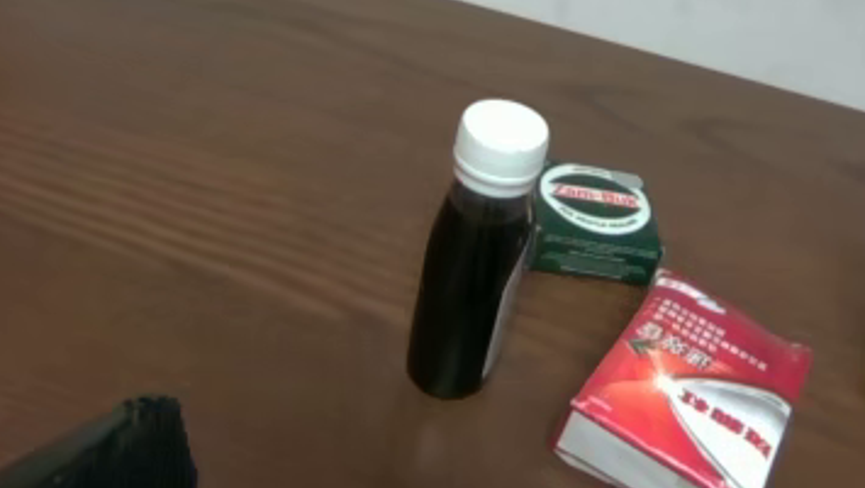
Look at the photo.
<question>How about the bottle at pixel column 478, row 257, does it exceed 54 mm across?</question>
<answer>No.</answer>
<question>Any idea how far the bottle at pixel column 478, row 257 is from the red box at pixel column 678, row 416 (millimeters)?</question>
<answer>89 mm.</answer>
